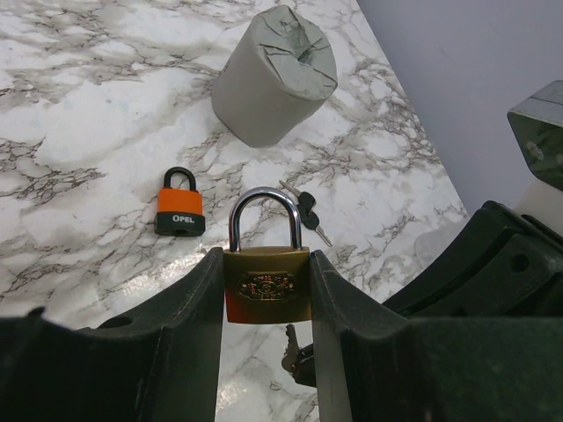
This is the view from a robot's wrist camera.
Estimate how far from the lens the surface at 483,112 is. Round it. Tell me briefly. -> Relative to the camera, the surface at 483,112 sits at a depth of 61 cm.
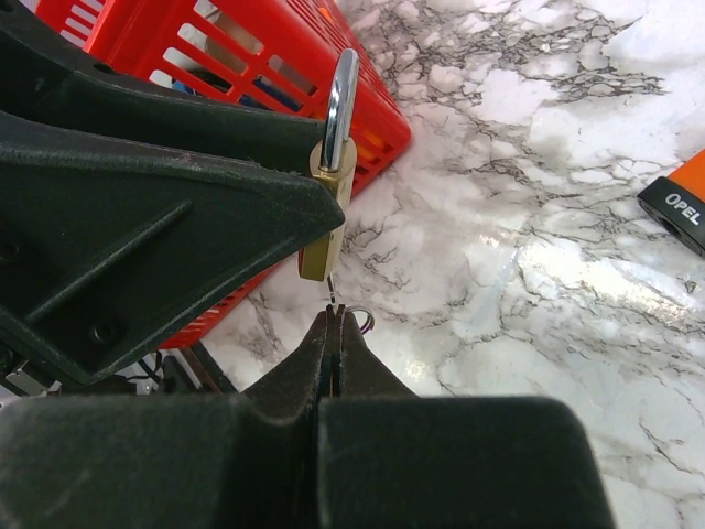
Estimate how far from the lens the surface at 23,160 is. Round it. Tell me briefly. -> Relative to the camera, the surface at 23,160 sits at a depth of 9 cm.
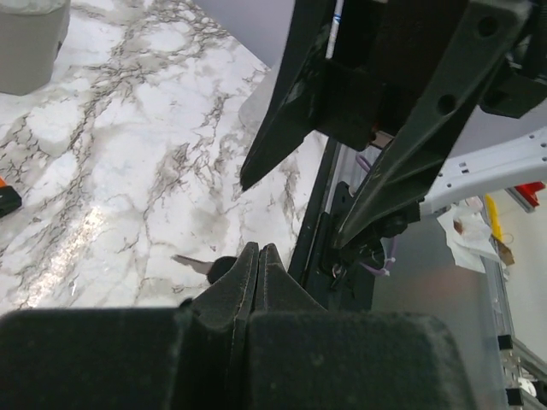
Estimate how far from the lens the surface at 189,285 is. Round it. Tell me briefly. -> Relative to the camera, the surface at 189,285 sits at a depth of 37 cm.
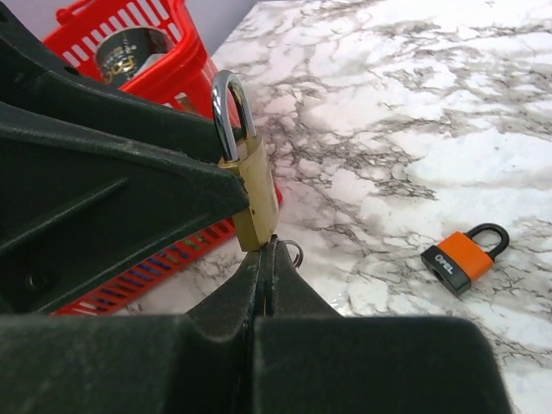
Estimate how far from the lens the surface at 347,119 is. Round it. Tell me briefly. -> Relative to the camera, the surface at 347,119 sits at a depth of 51 cm.
